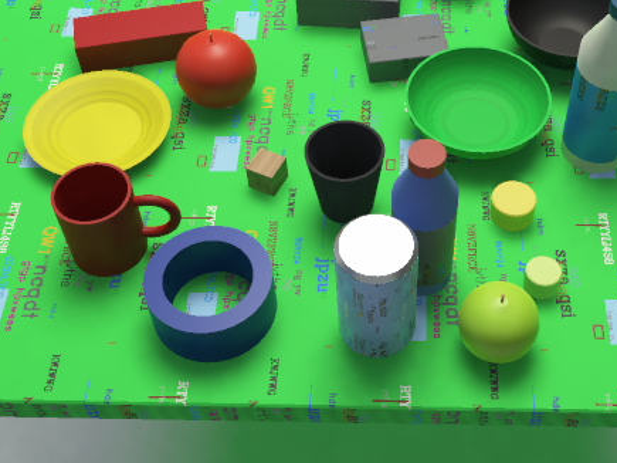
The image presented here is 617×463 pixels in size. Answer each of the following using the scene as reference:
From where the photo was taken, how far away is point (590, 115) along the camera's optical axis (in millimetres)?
925

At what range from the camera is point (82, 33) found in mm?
1084

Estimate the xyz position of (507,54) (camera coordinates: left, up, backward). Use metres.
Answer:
(-0.201, 0.179, -1.030)

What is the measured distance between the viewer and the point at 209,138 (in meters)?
1.04

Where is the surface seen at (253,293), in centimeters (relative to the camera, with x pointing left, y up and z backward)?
(4.5, -5.1, -86.8)

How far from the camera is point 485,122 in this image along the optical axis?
3.359 feet

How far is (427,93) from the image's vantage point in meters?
1.04

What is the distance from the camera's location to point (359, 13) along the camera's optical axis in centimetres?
110.2

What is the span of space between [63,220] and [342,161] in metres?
0.26

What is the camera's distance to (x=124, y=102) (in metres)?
1.06

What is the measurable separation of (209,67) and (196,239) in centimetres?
19.2

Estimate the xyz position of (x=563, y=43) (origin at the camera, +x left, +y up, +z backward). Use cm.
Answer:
(-27.5, 20.2, -108.5)

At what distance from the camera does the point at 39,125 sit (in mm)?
1041

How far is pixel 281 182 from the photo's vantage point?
0.99 meters
